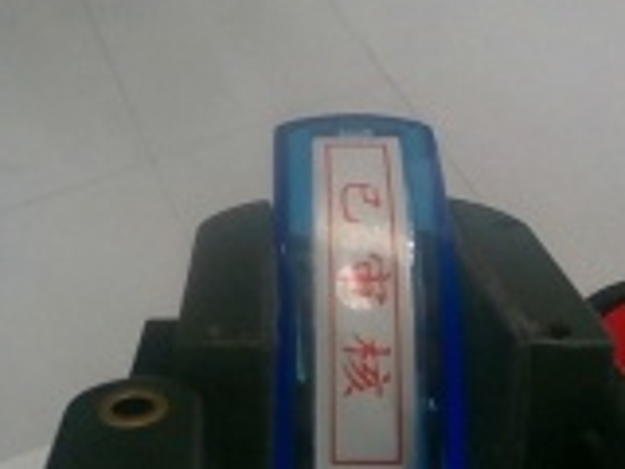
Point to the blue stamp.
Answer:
(361, 326)

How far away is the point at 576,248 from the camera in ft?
0.870

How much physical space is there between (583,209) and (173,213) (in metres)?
0.133

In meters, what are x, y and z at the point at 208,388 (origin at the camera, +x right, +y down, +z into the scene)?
(-0.009, 0.014, 0.076)

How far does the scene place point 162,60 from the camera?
331 millimetres

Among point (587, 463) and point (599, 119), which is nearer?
point (587, 463)

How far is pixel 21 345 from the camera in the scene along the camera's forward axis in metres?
0.254

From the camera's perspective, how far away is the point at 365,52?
326 millimetres

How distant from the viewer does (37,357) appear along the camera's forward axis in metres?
0.251

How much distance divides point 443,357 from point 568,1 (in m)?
0.284

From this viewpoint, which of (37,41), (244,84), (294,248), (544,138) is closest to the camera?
(294,248)

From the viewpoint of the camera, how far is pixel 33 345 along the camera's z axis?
9.99 inches

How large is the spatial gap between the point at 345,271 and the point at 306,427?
17mm

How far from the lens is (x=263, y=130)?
304 millimetres

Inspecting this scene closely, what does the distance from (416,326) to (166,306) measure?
0.179 m

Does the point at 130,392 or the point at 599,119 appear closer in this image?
the point at 130,392

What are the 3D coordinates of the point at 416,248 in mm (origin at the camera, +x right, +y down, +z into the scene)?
(11, 1, 93)

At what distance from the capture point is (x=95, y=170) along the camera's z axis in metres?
0.297
